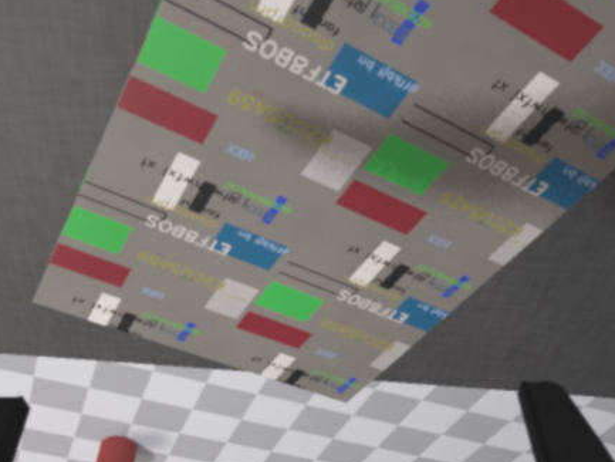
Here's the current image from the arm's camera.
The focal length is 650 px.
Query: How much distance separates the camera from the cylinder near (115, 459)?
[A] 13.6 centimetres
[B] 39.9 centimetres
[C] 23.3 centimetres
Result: B
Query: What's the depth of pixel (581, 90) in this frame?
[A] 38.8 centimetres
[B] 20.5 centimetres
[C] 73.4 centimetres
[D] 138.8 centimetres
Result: B
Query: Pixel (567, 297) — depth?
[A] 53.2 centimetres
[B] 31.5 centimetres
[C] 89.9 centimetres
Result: B
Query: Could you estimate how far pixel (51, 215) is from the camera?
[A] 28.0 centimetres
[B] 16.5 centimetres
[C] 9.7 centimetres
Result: A
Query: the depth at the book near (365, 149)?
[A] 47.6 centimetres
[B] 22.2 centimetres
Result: B
